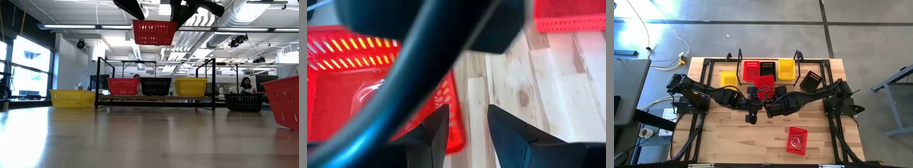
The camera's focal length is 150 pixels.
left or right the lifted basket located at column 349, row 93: left
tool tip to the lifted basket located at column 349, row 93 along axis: 0.209 metres
